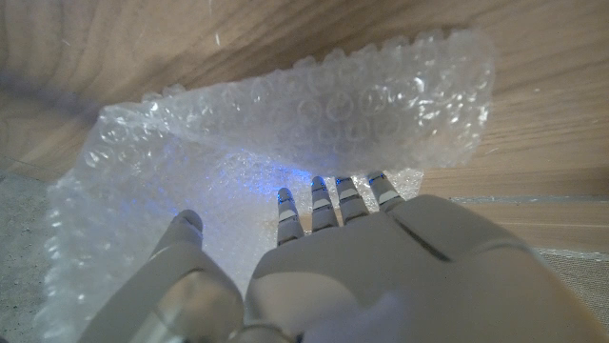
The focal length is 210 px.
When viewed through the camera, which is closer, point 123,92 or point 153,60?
point 153,60

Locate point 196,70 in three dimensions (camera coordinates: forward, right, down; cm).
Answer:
(10.3, -5.0, -4.8)

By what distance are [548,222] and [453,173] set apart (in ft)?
0.424

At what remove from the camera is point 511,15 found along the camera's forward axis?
0.064 meters

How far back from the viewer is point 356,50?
0.082 m

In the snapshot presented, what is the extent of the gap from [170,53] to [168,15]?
0.018 metres

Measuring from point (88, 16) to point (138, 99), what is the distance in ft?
0.149

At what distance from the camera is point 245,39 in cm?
8.5

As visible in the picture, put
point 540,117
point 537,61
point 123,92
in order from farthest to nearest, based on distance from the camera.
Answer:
1. point 123,92
2. point 540,117
3. point 537,61

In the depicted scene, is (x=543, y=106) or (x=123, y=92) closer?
(x=543, y=106)

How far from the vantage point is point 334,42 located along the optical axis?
0.081 m

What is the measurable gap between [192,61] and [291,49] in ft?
0.160

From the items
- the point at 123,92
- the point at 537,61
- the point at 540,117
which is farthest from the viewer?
the point at 123,92

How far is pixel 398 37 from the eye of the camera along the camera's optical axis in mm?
75

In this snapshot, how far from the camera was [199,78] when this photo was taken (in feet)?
0.352

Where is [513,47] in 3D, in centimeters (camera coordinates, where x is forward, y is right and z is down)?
(7.2, 7.3, -4.0)

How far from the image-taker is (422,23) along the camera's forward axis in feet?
0.230

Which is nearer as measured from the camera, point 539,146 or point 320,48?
point 320,48

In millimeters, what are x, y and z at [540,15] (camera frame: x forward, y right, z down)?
(63, 72, -44)

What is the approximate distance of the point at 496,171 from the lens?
0.446ft

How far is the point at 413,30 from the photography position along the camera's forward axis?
0.073 m

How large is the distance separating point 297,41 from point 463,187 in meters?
0.158

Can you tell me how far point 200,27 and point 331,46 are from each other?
2.07 inches
